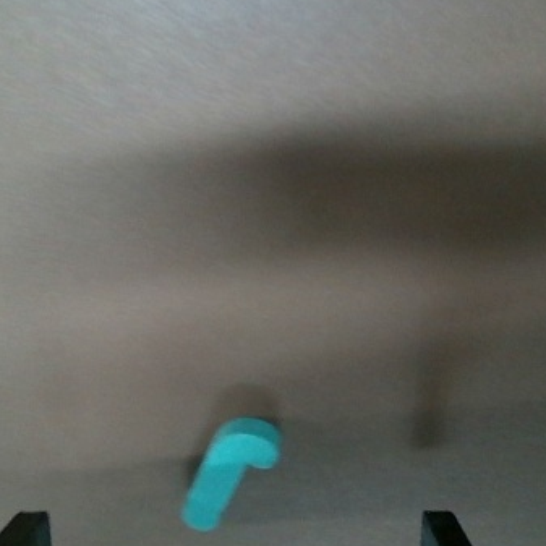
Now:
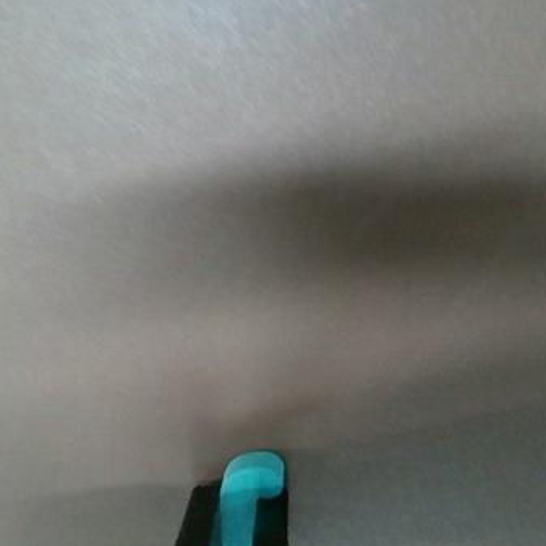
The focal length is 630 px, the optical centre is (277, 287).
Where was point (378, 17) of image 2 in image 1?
out of view
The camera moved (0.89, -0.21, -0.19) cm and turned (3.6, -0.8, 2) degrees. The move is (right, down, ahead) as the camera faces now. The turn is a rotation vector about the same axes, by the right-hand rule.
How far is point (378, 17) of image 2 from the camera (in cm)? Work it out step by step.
Same point in image 1: out of view, so can't triangulate
Depth ~ 13.0 cm
